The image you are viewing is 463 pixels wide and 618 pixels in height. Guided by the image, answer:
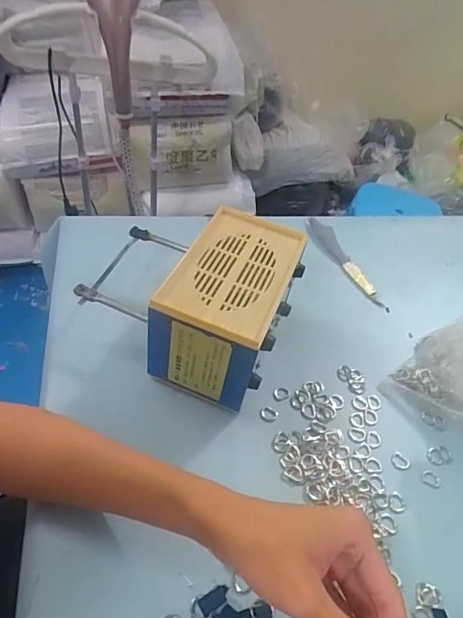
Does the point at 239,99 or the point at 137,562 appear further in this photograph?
the point at 239,99

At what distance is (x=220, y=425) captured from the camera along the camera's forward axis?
46.3 centimetres

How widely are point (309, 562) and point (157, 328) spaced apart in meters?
0.23

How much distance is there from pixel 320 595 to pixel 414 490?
218 millimetres

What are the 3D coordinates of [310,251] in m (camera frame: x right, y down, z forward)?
(0.120, -0.087, 0.661)

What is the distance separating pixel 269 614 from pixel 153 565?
102mm

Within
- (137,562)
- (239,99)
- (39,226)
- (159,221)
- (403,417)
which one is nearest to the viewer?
(137,562)

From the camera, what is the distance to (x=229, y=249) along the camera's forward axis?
467 mm

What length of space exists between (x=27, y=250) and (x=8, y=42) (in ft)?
2.46

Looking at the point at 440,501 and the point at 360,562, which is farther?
the point at 440,501

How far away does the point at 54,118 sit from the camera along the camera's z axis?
121.8cm

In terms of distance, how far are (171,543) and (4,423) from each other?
0.18 meters

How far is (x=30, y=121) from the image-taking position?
1.27 meters

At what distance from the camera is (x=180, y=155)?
1.32 metres

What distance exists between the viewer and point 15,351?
4.540ft

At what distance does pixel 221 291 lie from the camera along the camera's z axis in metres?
0.42

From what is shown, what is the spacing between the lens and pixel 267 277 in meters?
0.45

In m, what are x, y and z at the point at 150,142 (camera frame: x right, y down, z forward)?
(-0.247, -0.506, 1.320)

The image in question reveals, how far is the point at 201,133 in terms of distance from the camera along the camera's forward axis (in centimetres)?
131.8

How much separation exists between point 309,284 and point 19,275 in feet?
4.27

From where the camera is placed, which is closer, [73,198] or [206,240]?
[206,240]

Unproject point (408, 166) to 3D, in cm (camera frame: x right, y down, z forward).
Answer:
(74.7, -60.4, 183.6)

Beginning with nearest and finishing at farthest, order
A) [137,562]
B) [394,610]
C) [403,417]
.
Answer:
[394,610] → [137,562] → [403,417]
